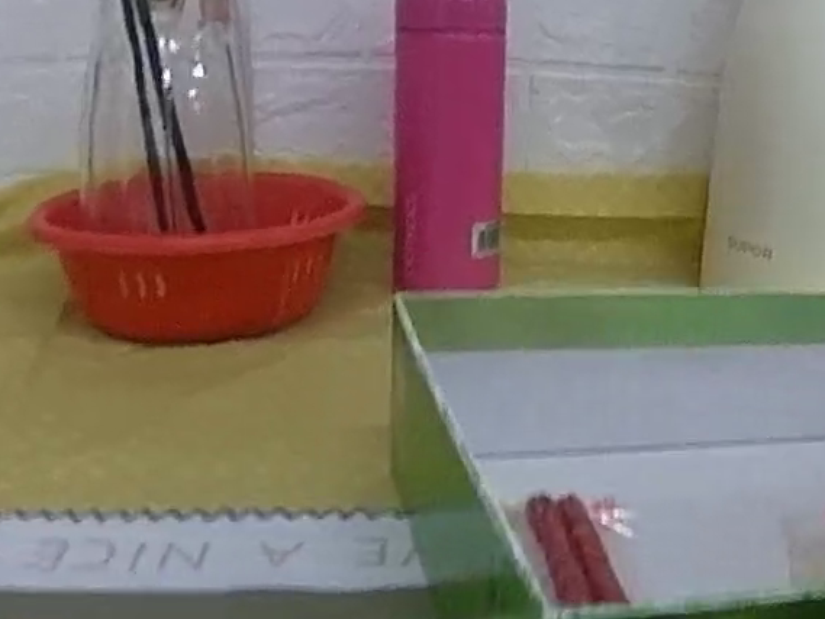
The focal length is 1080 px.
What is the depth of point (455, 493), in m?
0.294
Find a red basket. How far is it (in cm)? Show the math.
Pixel: (235, 284)
Edge pixels: (65, 275), (334, 245)
Apparent span = sqrt((334 - 65)**2 + (275 - 245)**2) = 271 px
Real span ~ 14.1 cm
Distance from the camera = focal length * real span / apparent span = 1080 * 14.1 / 271 = 56.2 cm
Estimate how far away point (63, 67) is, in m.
0.640
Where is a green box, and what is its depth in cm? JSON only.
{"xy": [718, 415], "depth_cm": 43.6}
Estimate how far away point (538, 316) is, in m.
0.406
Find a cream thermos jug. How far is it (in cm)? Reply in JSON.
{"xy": [822, 76], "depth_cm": 55.9}
